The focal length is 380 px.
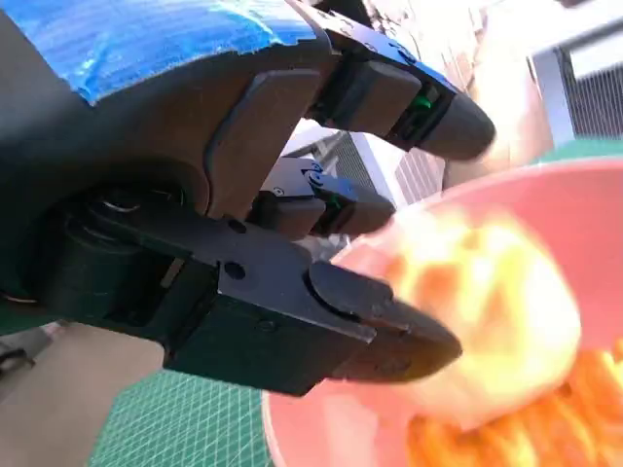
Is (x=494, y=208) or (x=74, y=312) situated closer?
(x=74, y=312)

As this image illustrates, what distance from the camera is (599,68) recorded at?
68.7cm

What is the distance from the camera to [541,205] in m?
0.198

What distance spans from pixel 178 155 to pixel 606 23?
33.98 inches

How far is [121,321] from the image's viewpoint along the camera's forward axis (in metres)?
0.066

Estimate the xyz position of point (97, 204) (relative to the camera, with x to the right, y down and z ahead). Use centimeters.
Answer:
(-3.2, -0.5, 5.7)

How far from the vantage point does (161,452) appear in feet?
0.977

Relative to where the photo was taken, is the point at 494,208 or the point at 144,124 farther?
the point at 494,208

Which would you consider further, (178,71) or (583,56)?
(583,56)

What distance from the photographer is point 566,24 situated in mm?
677

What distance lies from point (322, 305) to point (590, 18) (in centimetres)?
84.6

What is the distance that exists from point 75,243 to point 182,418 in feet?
1.054

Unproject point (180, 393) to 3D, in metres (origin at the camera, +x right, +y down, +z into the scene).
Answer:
(-0.123, 0.150, 0.360)

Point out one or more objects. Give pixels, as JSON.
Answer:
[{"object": "blurred roll", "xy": [487, 311]}]

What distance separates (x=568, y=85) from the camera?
31.86 inches

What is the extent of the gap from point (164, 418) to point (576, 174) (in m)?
0.357

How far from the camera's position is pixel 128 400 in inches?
15.47

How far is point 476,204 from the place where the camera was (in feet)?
0.706
